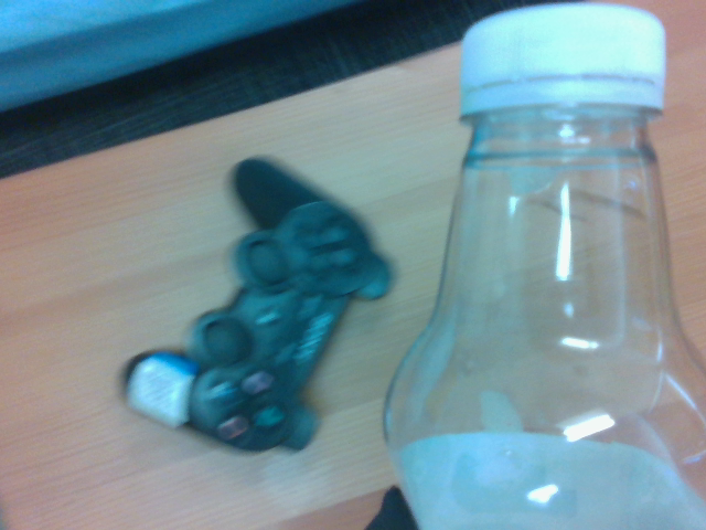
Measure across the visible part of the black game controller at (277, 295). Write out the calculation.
Physical size ≈ 12.1 cm
Edge pixels: (203, 432), (330, 200)
Apparent size = √((330 − 203)² + (432 − 200)²) = 264 px
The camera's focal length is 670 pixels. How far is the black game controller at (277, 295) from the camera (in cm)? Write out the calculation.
Depth = focal length × physical size ÷ apparent size = 670 × 12.1 ÷ 264 = 30.7 cm
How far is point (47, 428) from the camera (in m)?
0.33
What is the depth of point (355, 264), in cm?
31.5
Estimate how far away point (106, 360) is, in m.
0.34
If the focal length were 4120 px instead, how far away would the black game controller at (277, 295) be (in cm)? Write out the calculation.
Depth = focal length × physical size ÷ apparent size = 4120 × 12.1 ÷ 264 = 188.8 cm
